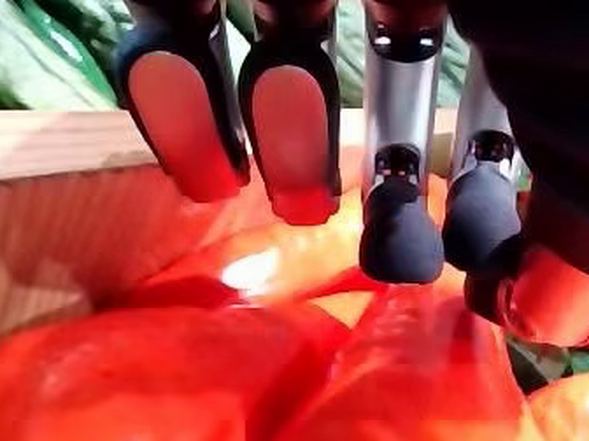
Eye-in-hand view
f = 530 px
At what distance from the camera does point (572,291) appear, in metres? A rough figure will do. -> 0.08 m
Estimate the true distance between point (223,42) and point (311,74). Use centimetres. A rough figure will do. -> 2 cm
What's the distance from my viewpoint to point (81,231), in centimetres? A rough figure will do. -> 12 cm
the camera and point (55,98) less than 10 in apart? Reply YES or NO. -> YES
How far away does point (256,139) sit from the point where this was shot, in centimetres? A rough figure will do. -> 10 cm
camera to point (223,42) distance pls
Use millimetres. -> 100 mm
